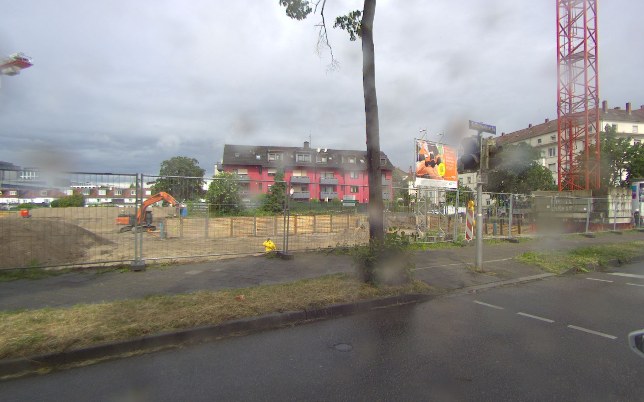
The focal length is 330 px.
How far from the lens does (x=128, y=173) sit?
6.88 meters

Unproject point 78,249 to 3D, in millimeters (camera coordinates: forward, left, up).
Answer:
(25890, 19233, -3484)

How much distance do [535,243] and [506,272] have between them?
5989 mm

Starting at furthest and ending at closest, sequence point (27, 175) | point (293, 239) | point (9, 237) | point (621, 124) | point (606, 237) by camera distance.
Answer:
1. point (621, 124)
2. point (293, 239)
3. point (9, 237)
4. point (606, 237)
5. point (27, 175)

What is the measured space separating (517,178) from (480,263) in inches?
1625

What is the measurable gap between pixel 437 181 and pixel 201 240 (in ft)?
83.1

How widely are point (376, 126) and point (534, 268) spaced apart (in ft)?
19.1

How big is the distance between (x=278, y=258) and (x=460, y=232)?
831 cm

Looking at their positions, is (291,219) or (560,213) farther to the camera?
(291,219)

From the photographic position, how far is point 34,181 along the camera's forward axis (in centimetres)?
617

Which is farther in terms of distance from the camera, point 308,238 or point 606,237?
point 308,238

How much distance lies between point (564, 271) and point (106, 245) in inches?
1319

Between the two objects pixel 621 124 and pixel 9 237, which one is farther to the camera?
pixel 621 124

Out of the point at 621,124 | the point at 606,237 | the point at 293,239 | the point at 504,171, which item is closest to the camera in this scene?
the point at 606,237

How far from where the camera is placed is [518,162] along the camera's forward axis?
141 ft

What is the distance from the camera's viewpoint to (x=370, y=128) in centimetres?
627

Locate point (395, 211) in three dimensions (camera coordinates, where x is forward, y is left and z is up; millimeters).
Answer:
(57777, -12517, -1321)

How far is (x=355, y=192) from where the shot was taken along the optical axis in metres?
9.87

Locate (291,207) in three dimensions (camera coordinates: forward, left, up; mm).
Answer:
(51626, 5094, -584)

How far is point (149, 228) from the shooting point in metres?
51.7

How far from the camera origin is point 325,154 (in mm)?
65537

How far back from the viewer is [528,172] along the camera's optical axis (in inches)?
1626

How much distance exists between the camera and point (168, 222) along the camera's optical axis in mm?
39181
